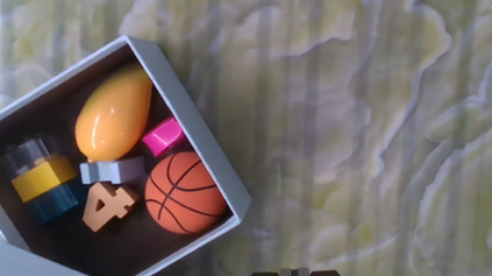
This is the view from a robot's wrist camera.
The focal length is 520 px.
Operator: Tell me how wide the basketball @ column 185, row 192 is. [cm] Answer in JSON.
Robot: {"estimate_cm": 5.0}
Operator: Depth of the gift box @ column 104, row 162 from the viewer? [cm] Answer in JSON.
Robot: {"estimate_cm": 39.5}
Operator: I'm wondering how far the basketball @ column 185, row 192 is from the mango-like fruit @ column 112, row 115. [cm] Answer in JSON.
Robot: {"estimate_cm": 8.1}
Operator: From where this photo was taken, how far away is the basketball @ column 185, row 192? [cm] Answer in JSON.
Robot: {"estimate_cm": 36.3}
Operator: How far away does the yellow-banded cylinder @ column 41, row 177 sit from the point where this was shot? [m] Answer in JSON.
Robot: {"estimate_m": 0.388}
